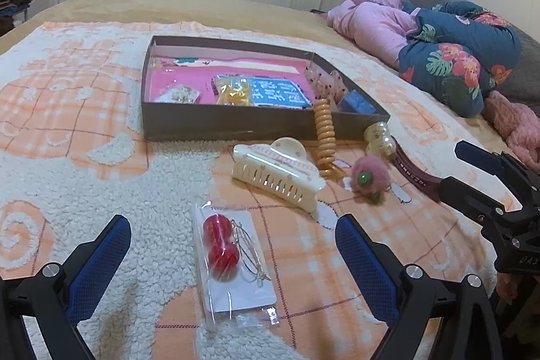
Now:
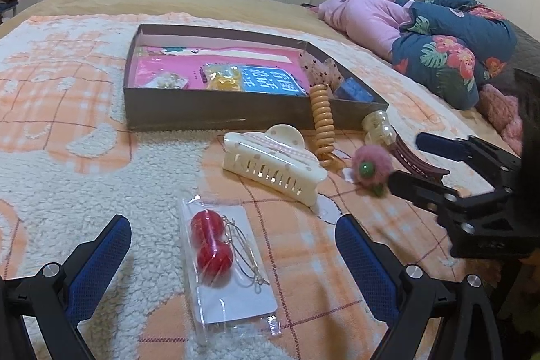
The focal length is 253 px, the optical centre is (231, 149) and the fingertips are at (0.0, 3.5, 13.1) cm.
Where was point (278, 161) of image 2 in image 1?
[281, 171]
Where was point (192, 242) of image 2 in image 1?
[204, 242]
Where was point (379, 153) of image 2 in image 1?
[376, 164]
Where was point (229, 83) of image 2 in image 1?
[239, 96]
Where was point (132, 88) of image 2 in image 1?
[149, 102]
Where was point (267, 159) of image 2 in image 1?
[272, 170]
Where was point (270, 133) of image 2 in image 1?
[275, 146]
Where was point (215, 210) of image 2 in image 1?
[224, 214]
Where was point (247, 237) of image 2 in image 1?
[252, 238]
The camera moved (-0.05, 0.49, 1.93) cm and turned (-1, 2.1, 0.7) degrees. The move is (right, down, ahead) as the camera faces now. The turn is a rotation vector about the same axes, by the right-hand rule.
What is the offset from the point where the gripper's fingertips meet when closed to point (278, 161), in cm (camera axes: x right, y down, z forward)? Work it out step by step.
In image 1: (281, 171)
Lens distortion: small
Without the rotation = (281, 171) rotated by (1, -2.1, -0.7) degrees = (272, 166)
Shift in x = 272 - 278 = -6 px, too small to triangulate
Estimated depth ≈ 16.2 cm
Right of the camera = (x - centre x) * depth / focal length = (278 - 231) * 16.2 / 253 = 3.0 cm
Down from the camera = (y - centre y) * depth / focal length = (161 - 149) * 16.2 / 253 = 0.8 cm
From the fingertips = (right, down, depth) - fingertips = (3.0, 0.8, 16.2) - (0.0, 3.5, 13.1) = (3.0, -2.7, 3.1) cm
Between the fingers? no
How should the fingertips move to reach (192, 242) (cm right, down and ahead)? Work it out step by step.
In image 1: (204, 242)
Lens distortion: small
Without the rotation = (204, 242) rotated by (1, -2.1, -0.7) degrees = (196, 238)
Shift in x = 196 - 192 = 4 px, too small to triangulate
Estimated depth ≈ 12.1 cm
Right of the camera ≈ -2.0 cm
Down from the camera ≈ 4.7 cm
From the fingertips = (right, down, depth) - fingertips = (-2.0, 4.7, 12.1) - (0.0, 3.5, 13.1) = (-2.0, 1.2, -1.0) cm
Between the fingers? yes
